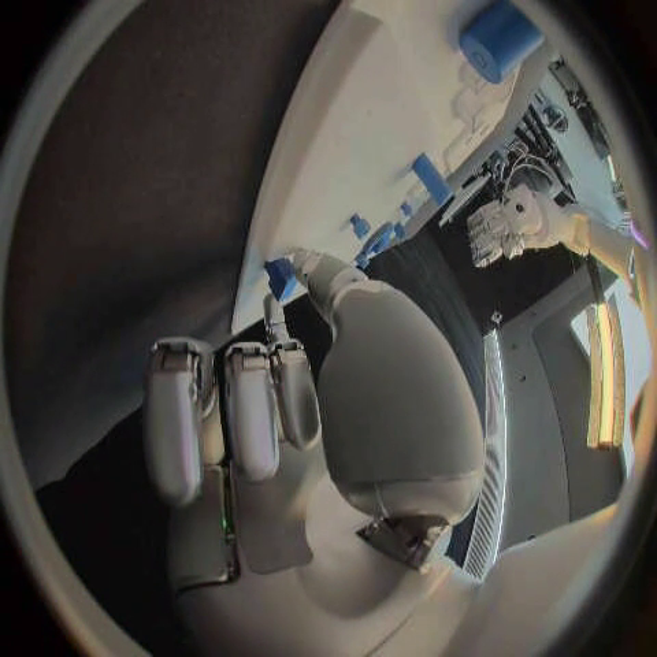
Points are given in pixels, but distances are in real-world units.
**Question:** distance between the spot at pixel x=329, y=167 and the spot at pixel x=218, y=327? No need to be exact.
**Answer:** 0.15 meters

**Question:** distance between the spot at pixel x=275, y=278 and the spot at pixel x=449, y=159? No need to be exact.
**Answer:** 0.26 meters

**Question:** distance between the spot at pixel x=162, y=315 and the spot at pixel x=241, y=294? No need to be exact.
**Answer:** 0.06 meters

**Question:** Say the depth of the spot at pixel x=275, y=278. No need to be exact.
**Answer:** 0.12 meters

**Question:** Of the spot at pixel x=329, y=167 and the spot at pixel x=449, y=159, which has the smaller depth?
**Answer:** the spot at pixel x=329, y=167

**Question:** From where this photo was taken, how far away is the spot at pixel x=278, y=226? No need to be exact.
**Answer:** 0.09 meters

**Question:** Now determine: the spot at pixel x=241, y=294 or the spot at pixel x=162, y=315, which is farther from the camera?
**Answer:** the spot at pixel x=241, y=294

